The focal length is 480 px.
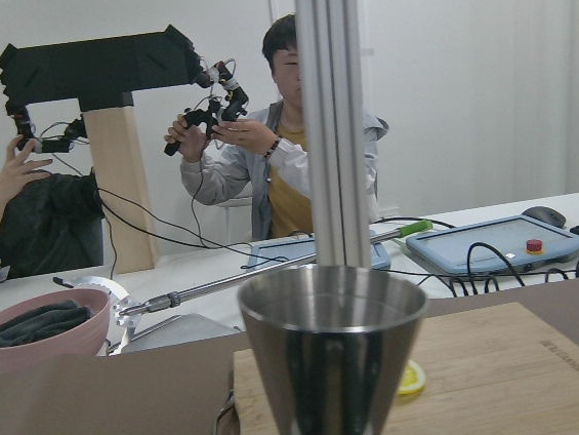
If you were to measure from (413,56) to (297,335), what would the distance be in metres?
2.54

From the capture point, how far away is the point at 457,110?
8.351 ft

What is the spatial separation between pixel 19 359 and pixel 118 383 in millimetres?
221

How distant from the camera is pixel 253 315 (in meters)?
0.16

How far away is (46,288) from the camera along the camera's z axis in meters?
1.14

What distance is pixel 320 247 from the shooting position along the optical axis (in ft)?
1.82

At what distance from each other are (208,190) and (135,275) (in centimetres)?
38.3

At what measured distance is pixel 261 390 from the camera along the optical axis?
0.45m

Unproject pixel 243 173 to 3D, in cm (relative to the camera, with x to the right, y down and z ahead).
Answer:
(-14.9, -14.1, 154.2)

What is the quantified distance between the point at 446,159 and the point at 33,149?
6.700 feet

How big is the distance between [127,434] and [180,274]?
2.252 feet

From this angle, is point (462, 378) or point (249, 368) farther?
point (249, 368)

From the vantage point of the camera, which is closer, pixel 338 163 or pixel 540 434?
pixel 540 434

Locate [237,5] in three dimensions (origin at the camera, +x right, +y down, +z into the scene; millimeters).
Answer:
(-253, -1025, 2291)

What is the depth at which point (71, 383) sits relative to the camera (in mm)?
531

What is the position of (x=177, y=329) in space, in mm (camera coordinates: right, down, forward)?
(-180, 181, 771)

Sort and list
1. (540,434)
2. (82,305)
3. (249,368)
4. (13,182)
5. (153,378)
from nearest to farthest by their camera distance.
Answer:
(540,434), (249,368), (153,378), (82,305), (13,182)

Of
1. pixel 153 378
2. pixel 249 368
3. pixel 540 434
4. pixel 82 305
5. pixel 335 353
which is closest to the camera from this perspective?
pixel 335 353

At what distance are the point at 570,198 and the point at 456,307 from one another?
929 mm

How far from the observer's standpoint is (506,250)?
939mm

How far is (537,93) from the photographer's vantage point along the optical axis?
93.26 inches

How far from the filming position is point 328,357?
0.15 meters

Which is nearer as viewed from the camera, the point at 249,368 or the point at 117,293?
the point at 249,368
